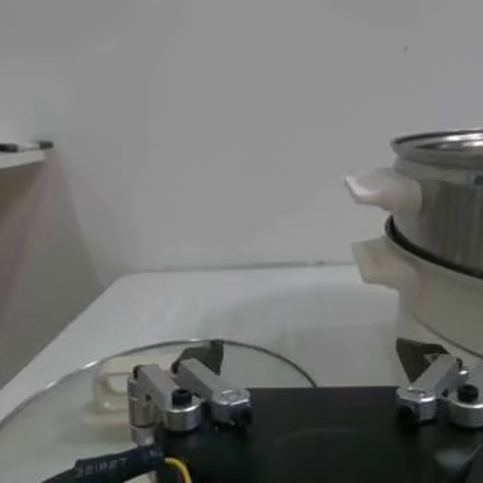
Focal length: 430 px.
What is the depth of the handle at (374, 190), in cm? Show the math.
Real size: about 4.8 cm
Edge pixels: (349, 190), (420, 190)
Size in the image = 420 - 349 = 71 px
Depth = focal length * real size / size in the image = 430 * 4.8 / 71 = 29.1 cm
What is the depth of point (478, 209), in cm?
24.7
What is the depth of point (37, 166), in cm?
67.4
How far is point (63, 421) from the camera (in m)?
0.37
